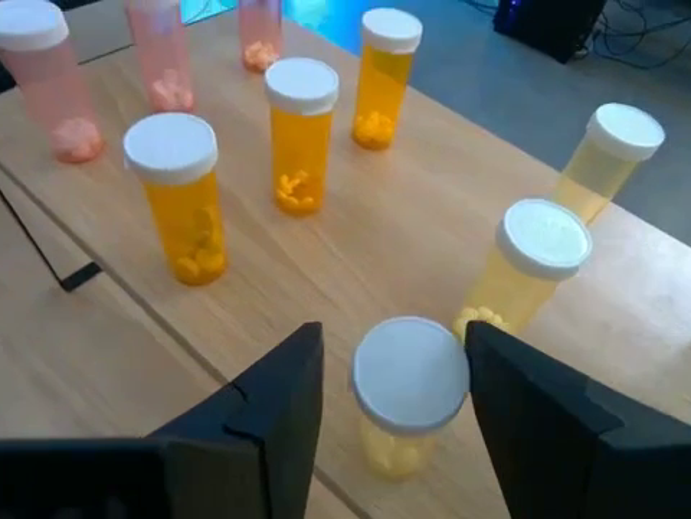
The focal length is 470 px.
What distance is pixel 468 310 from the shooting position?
6.86 inches

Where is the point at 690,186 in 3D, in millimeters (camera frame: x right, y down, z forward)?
(1407, -297, 1850)

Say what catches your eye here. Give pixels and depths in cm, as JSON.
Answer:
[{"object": "yellow bottle", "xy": [408, 392], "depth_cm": 10.0}]

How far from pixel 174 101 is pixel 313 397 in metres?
0.201

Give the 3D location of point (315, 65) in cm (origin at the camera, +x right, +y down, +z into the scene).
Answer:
(-1.1, -7.1, 17.2)

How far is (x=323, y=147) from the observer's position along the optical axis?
186 millimetres

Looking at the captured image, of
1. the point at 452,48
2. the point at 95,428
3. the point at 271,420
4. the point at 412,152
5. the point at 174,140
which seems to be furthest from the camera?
the point at 452,48

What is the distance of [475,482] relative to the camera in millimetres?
148

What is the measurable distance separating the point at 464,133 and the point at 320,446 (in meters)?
0.188

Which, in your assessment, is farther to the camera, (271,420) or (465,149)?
(465,149)

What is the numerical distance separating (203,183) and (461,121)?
175mm

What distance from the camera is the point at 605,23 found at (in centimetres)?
250.3

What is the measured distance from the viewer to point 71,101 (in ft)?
0.654

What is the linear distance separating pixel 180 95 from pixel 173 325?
129 millimetres

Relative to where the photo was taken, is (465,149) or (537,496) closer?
(537,496)

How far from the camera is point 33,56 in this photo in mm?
177

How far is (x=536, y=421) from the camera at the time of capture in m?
0.072

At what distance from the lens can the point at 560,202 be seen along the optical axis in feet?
0.669
